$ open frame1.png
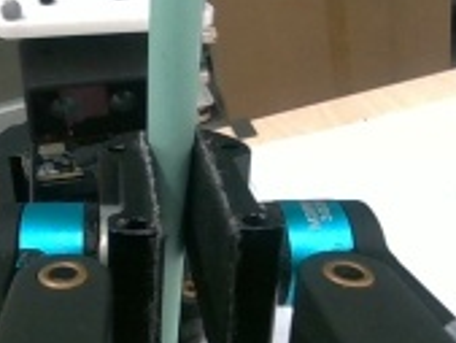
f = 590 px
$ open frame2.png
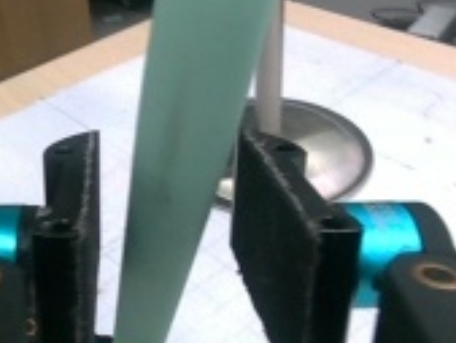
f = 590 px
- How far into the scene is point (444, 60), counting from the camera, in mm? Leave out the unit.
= 587
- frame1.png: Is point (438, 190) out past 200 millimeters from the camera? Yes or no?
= yes
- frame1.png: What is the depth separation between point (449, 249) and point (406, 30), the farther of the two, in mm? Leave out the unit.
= 1494
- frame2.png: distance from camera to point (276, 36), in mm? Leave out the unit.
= 392
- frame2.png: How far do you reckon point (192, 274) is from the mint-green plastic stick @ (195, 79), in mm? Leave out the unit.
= 277
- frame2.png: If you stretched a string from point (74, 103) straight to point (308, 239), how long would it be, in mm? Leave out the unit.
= 468
